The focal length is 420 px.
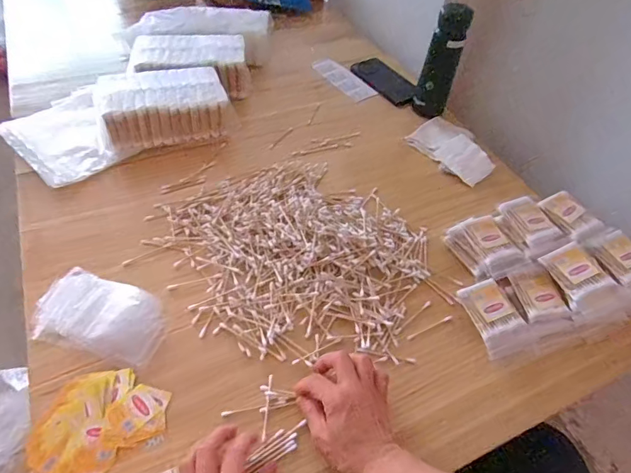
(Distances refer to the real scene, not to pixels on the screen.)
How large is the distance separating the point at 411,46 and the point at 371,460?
32.71 inches

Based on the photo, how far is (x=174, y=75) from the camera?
0.714 meters

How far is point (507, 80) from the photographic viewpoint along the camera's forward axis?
72.2 centimetres

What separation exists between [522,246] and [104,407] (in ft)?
1.720

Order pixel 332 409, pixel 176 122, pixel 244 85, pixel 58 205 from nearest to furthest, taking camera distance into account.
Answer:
pixel 332 409 < pixel 58 205 < pixel 176 122 < pixel 244 85

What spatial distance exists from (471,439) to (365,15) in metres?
0.919

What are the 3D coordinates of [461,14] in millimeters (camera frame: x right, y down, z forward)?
(227, -344, 654)

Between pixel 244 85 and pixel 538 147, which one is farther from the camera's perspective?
pixel 244 85

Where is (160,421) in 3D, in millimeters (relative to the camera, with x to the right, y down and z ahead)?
(-158, 189, 432)

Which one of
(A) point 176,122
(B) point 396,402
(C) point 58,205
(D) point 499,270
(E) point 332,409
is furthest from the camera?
(A) point 176,122

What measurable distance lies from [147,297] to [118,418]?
13.8 cm

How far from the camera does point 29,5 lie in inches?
39.38

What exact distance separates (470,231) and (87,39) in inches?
35.74

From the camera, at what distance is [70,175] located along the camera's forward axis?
2.053ft

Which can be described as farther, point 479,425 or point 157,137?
point 157,137

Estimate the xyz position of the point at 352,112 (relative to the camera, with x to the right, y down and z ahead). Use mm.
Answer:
(71, -236, 800)

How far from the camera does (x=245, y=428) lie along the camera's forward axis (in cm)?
43.1

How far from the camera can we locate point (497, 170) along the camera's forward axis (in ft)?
2.224

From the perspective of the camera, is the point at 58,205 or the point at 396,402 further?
the point at 58,205

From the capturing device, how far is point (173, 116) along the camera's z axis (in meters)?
0.670

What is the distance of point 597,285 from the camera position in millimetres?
489

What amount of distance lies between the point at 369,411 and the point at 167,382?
0.218 m

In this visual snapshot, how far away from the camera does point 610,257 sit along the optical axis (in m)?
0.518
